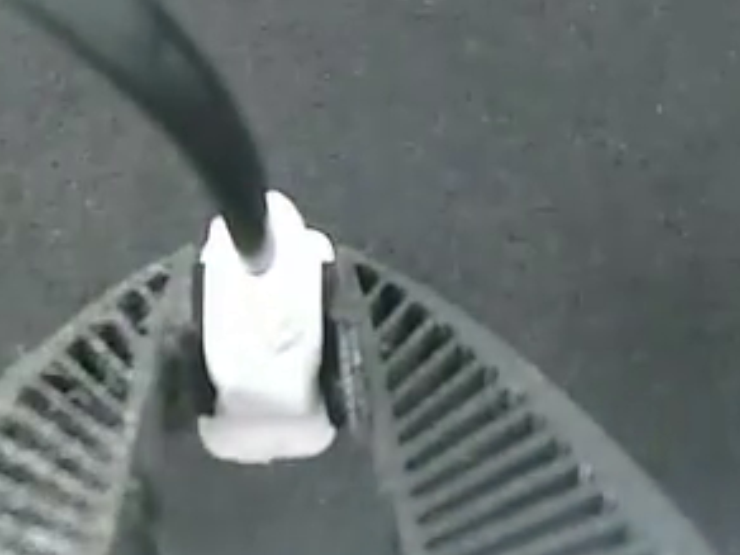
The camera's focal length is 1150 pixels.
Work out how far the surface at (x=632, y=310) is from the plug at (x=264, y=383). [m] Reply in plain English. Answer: The actual distance between the surface at (x=632, y=310) and the plug at (x=264, y=383) is close to 0.113 m.
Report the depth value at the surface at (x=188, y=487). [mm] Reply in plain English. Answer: The depth of the surface at (x=188, y=487) is 213 mm.
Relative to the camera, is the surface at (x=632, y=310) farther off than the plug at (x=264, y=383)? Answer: Yes.
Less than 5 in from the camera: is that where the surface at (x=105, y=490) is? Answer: Yes.
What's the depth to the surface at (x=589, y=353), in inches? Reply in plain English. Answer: Relative to the camera, the surface at (x=589, y=353) sits at a depth of 8.7 in.
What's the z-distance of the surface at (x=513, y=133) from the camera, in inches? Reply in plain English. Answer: The surface at (x=513, y=133) lies at roughly 9.2 in from the camera.
